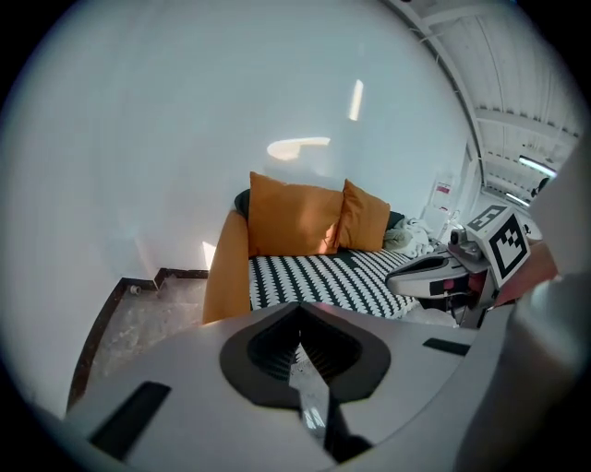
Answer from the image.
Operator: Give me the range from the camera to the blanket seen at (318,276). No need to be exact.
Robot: 59 cm.
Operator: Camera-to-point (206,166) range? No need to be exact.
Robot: 50 cm.
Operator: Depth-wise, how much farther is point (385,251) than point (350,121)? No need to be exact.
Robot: 37 cm.
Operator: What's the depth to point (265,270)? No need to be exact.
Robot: 58 cm.
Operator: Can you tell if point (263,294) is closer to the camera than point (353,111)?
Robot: Yep.
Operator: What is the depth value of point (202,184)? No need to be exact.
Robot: 53 cm.
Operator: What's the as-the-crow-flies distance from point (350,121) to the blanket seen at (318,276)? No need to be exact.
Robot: 80 cm.
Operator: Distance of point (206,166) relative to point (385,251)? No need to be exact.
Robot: 123 cm.
